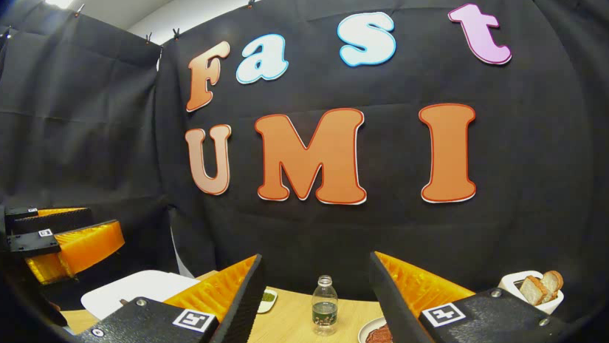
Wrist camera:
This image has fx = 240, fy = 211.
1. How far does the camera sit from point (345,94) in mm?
643
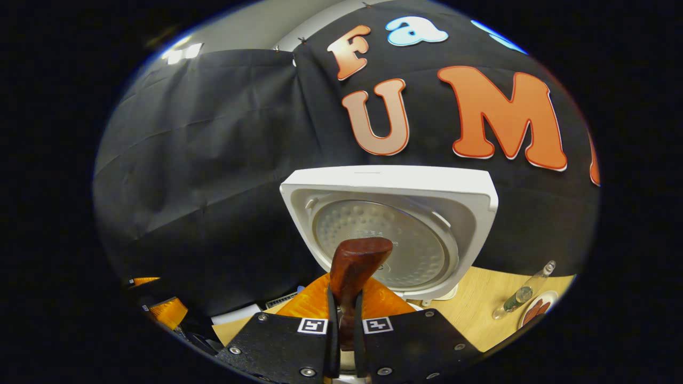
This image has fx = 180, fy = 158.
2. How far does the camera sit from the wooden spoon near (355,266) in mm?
82
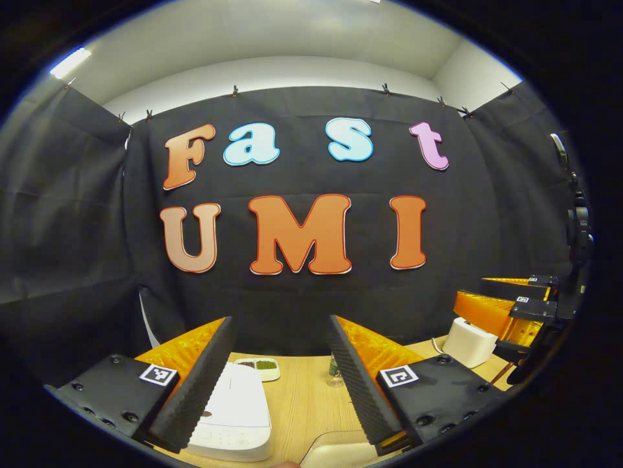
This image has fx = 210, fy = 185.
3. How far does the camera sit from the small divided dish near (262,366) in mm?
557
